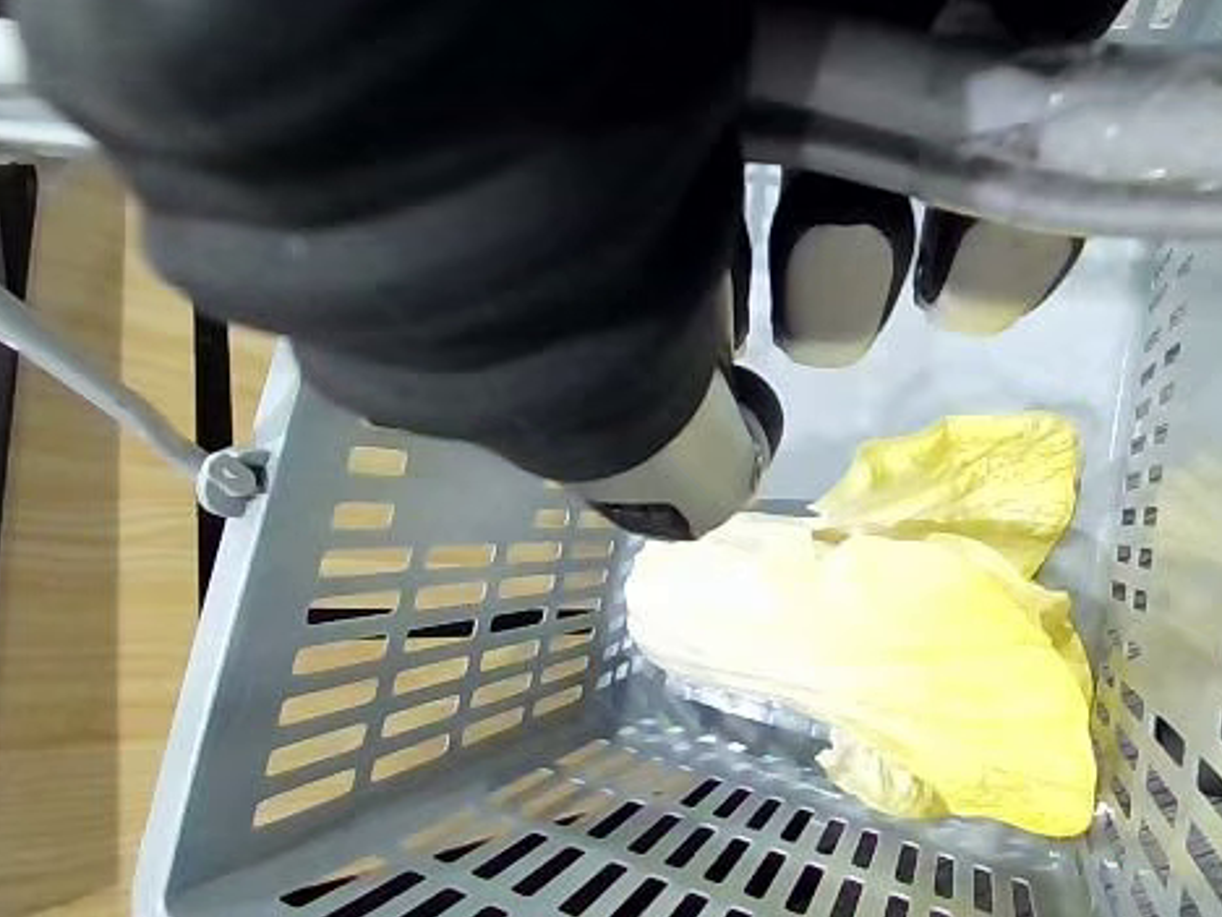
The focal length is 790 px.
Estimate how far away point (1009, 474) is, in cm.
31.3
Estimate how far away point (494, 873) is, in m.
0.26
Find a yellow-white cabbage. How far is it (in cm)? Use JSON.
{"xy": [920, 649], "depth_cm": 29.6}
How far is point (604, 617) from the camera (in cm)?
36.3
